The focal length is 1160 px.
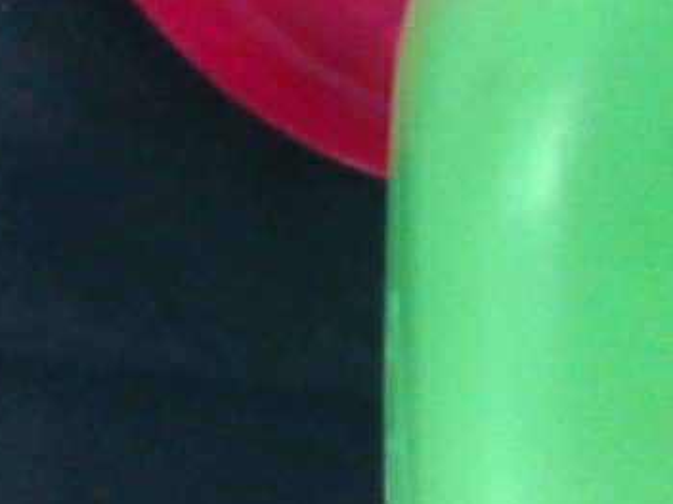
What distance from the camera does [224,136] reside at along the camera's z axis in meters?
0.229

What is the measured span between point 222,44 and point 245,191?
0.096 feet

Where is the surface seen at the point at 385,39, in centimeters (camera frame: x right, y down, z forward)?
(0.9, -4.1, 22.6)

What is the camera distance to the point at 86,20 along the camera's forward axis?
230mm

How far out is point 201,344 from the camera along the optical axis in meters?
0.230

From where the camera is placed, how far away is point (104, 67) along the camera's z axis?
0.230 meters

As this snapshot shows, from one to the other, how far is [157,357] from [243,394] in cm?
1.8

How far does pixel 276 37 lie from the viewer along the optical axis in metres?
0.225

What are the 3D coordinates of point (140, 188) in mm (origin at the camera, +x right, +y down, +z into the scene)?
(-38, -13, 230)

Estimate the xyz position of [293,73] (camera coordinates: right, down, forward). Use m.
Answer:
(-0.008, -0.034, 0.222)

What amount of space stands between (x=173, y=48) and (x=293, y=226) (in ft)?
0.138

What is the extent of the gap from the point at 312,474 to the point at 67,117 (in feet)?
0.279

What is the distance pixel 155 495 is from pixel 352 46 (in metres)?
0.096

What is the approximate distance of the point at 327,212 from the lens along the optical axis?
22.8 centimetres

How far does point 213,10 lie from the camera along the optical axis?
221mm

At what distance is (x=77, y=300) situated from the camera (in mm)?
231

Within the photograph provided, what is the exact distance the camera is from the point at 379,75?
225mm
